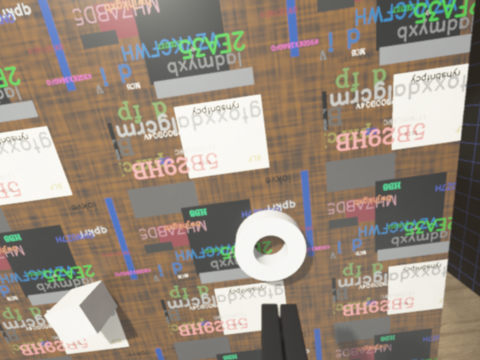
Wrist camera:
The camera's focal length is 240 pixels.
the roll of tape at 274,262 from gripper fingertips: 11.7 cm
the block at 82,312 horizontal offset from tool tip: Left: 16.8 cm
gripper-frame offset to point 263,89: Left: 0.6 cm, up: 11.3 cm and forward: 12.0 cm
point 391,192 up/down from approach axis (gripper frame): Up: 2.3 cm
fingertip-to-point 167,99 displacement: Left: 8.6 cm, up: 10.4 cm and forward: 11.8 cm
